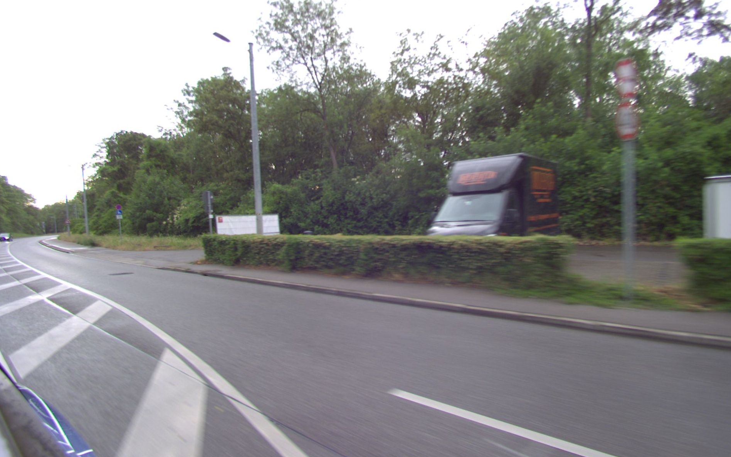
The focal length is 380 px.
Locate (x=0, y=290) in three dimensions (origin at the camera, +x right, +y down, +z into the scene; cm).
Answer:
(-1031, 171, 1067)

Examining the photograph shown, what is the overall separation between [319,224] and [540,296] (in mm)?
21289

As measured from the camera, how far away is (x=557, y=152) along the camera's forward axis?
60.6 feet

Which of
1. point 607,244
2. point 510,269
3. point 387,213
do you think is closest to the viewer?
point 510,269

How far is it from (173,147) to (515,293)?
2249 inches

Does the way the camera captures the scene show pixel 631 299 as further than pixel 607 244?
No

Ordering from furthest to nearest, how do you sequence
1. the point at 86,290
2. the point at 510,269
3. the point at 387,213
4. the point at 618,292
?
the point at 387,213 > the point at 86,290 > the point at 510,269 > the point at 618,292

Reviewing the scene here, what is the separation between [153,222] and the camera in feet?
122

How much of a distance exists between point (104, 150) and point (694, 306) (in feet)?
279

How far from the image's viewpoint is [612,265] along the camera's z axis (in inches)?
420

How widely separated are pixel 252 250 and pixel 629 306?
35.9 feet

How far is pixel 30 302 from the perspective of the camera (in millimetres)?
8496

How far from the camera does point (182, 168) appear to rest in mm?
54276

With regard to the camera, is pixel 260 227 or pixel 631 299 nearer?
pixel 631 299

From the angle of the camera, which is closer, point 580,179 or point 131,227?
point 580,179

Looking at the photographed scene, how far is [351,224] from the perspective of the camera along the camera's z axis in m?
26.6

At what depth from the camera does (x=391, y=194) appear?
1017 inches

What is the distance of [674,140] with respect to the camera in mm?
16083

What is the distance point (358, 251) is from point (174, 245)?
2430 centimetres

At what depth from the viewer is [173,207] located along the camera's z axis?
37169 millimetres

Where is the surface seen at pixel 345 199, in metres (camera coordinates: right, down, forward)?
(-1.33, -1.87, 25.68)

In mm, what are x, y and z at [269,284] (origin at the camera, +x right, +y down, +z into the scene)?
(-2520, 1432, 10044)

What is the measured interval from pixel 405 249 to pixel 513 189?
11.2 feet
